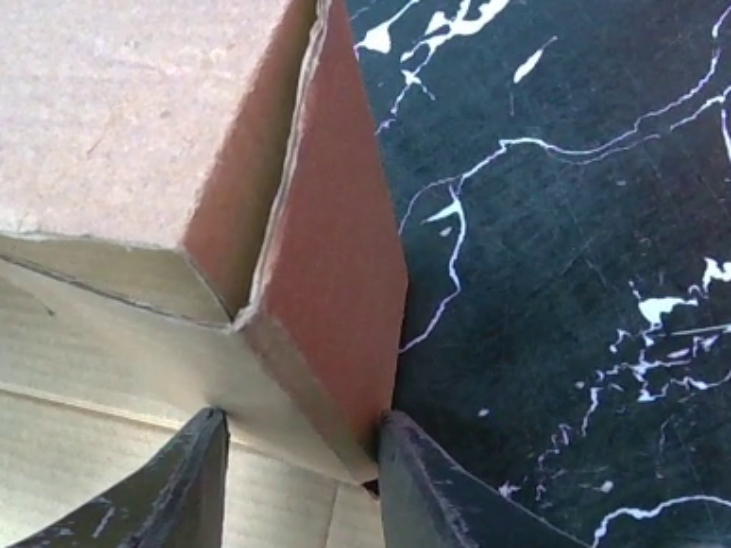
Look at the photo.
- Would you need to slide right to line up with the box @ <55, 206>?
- no
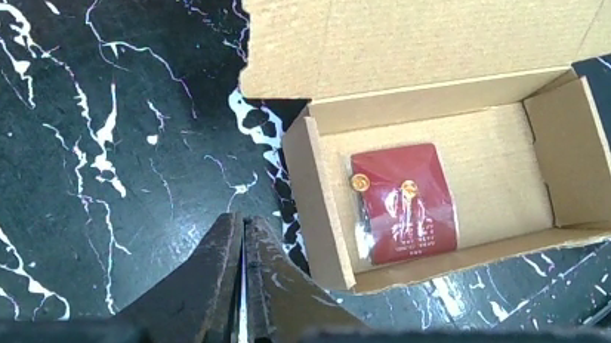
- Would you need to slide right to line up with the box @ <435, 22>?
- yes
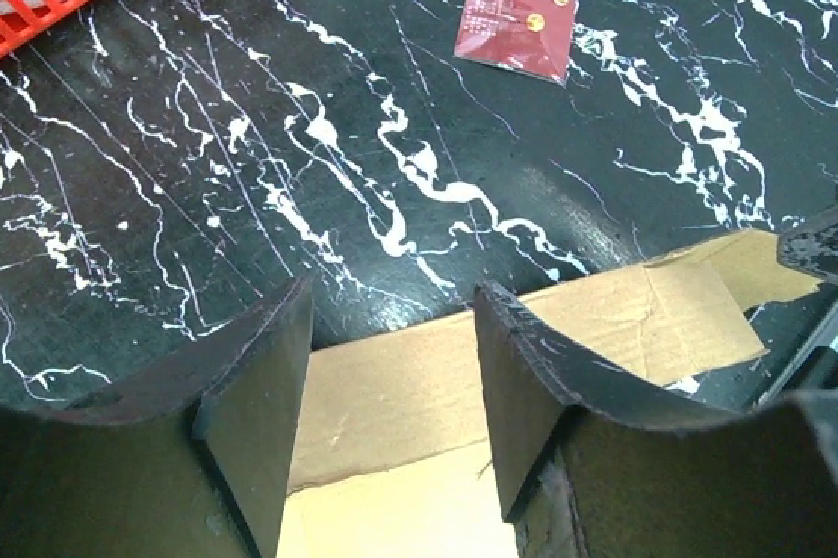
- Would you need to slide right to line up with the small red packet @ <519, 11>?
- yes
